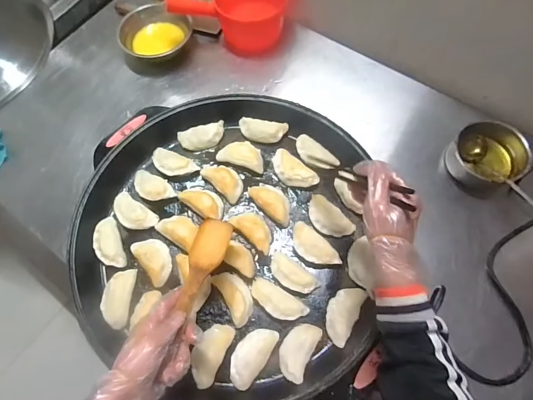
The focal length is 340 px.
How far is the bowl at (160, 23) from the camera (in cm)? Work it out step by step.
Opposite edges: (117, 36), (191, 36)
True size ≈ 18.5 cm
Size in the image = 191 - 117 = 74 px
Depth = focal length · true size / size in the image = 340 · 18.5 / 74 = 85.0 cm
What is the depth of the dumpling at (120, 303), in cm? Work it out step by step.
Opposite edges: (128, 269), (115, 330)
True size ≈ 10.5 cm
Size in the image = √((128 - 115)² + (330 - 269)²) = 62 px
Depth = focal length · true size / size in the image = 340 · 10.5 / 62 = 57.6 cm
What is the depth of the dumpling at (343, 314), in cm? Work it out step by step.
Opposite edges: (359, 288), (332, 344)
True size ≈ 10.0 cm
Size in the image = √((359 - 332)² + (344 - 288)²) = 62 px
Depth = focal length · true size / size in the image = 340 · 10.0 / 62 = 54.8 cm
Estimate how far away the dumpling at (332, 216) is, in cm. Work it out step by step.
Opposite edges: (312, 195), (352, 234)
True size ≈ 10.1 cm
Size in the image = √((352 - 312)² + (234 - 195)²) = 56 px
Depth = focal length · true size / size in the image = 340 · 10.1 / 56 = 61.3 cm
